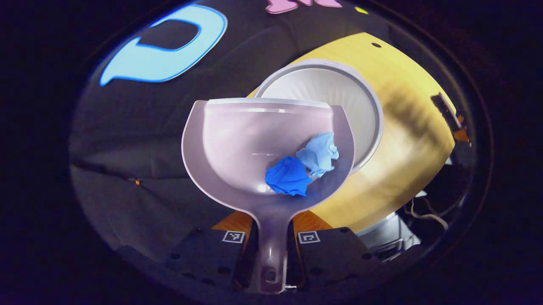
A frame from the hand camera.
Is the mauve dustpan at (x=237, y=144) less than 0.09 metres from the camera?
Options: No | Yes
No

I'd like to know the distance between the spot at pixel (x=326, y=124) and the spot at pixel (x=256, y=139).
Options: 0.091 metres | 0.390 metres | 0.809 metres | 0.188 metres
0.091 metres

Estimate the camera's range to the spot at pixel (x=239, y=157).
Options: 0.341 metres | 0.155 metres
0.155 metres

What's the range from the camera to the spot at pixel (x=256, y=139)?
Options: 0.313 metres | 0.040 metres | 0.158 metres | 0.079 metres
0.158 metres

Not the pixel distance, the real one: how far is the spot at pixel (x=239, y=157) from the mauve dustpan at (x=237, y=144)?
0.017 metres

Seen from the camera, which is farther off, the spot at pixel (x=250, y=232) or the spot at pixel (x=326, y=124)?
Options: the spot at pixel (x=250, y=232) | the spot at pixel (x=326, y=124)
the spot at pixel (x=326, y=124)

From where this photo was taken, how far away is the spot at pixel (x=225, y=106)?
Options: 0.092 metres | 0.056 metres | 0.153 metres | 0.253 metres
0.153 metres

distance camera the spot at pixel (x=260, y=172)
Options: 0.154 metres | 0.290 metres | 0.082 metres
0.154 metres

